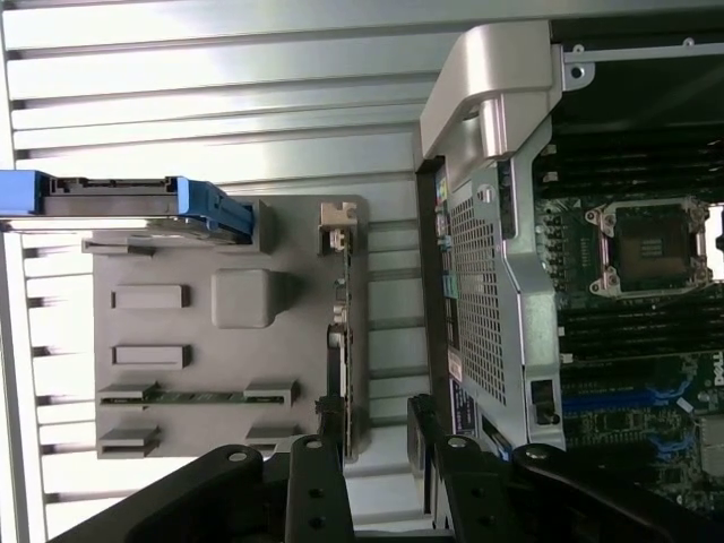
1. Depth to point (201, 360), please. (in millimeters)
roughly 352 millimeters
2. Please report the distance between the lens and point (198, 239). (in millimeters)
roughly 276 millimeters
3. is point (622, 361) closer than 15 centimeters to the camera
nope
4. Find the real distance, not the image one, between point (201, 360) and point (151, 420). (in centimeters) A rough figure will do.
roughly 6 centimeters
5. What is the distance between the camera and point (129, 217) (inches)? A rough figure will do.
roughly 8 inches
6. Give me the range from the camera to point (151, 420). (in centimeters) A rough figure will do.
roughly 35 centimeters
